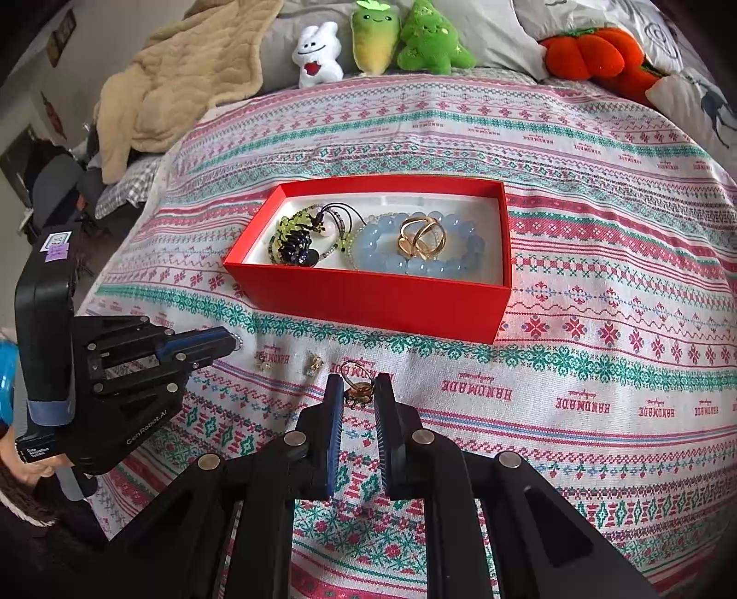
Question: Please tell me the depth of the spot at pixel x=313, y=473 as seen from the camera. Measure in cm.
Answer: The depth is 6.8 cm.

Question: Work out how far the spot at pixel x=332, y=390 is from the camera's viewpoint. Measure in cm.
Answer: Its depth is about 10.7 cm.

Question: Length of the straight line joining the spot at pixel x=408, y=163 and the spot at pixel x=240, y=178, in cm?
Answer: Roughly 22.5 cm in a straight line.

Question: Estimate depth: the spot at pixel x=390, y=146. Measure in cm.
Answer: About 27.5 cm from the camera.

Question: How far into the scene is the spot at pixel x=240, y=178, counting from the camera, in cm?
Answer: The camera is 32.9 cm from the spot at pixel x=240, y=178.

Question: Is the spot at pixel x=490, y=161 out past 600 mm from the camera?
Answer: nope

